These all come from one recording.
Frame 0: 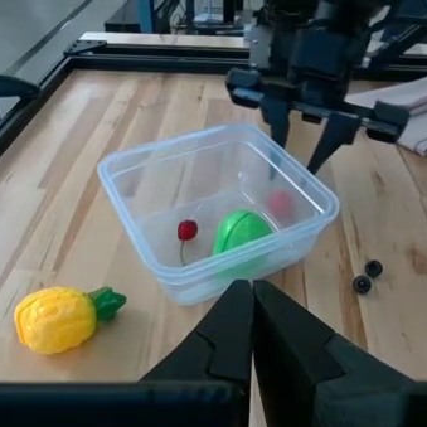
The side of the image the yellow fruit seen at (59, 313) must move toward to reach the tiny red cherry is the right.
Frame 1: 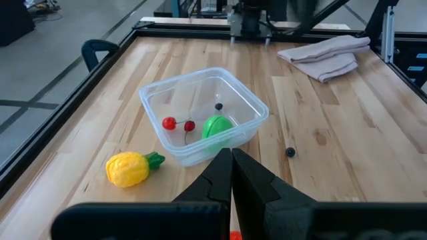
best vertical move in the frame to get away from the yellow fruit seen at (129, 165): up
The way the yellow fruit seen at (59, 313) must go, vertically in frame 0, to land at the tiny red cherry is up.
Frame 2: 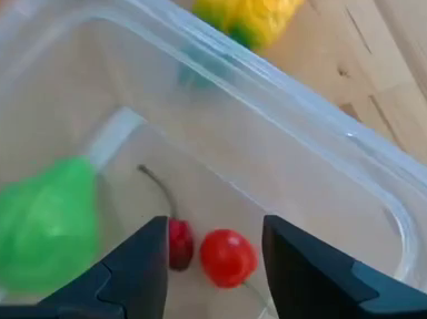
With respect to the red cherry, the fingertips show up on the left side of the frame.
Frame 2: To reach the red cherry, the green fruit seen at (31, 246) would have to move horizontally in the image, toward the right.
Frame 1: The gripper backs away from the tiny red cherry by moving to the right.
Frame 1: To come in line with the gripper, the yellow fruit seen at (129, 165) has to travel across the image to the right.
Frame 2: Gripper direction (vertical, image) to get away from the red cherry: up.
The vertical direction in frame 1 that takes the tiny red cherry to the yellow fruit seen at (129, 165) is down.
